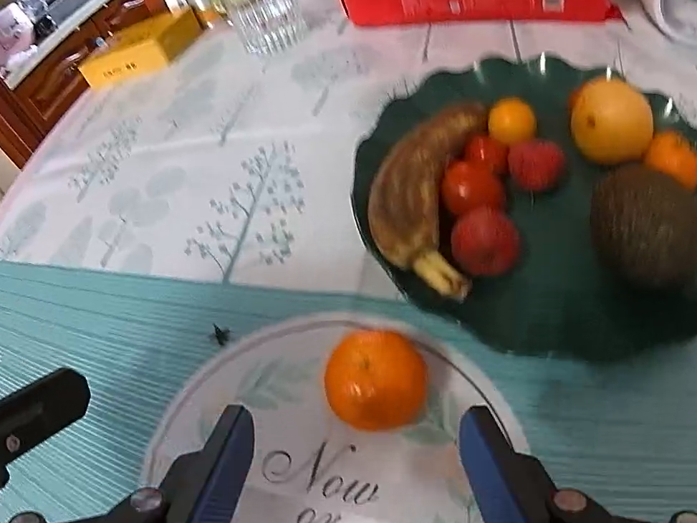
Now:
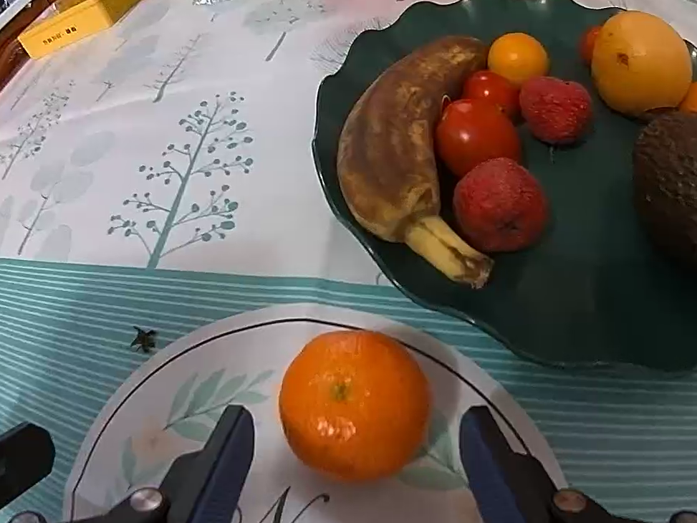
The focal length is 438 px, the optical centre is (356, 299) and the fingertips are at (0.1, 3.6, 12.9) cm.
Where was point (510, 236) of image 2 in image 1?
[490, 265]
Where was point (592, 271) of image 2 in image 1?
[556, 287]
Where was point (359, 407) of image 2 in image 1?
[377, 385]
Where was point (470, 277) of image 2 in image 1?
[454, 295]
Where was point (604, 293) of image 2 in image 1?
[563, 306]
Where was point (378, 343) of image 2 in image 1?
[392, 337]
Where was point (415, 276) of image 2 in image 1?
[419, 293]
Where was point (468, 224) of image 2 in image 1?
[459, 256]
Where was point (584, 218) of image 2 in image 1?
[553, 250]
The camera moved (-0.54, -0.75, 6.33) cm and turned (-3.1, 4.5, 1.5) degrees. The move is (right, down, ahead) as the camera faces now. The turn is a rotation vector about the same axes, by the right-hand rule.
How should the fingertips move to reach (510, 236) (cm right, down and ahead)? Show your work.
Same point in image 1: (490, 265)
Lens distortion: small
Without the rotation = (490, 265) rotated by (3.1, -4.5, -1.5) degrees = (453, 239)
Parallax in x = 453 − 510 = -57 px
Pixels from centre = 453 − 356 = 97 px
Depth = (focal length × move right − pixels from centre × move ahead) ÷ parallax = (438 × (-0.54) − 97 × 6.33) ÷ (-57) = (-236.52 − 614.01) ÷ (-57) = -850.53 ÷ (-57) = 14.9 cm
Right of the camera ≈ 5.5 cm
Down from the camera ≈ -2.3 cm
Offset = (right, down, depth) − fingertips = (5.5, -2.3, 14.9) − (0.1, 3.6, 12.9) = (5.4, -5.9, 2.0) cm
Between the fingers? no
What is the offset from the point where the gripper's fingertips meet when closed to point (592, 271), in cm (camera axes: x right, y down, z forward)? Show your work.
Same point in image 1: (556, 287)
Lens distortion: too large to triangulate
Depth ≈ 14.8 cm
Right of the camera ≈ 8.9 cm
Down from the camera ≈ -1.0 cm
Offset = (right, down, depth) − fingertips = (8.9, -1.0, 14.8) − (0.1, 3.6, 12.9) = (8.8, -4.6, 1.9) cm
Between the fingers? no
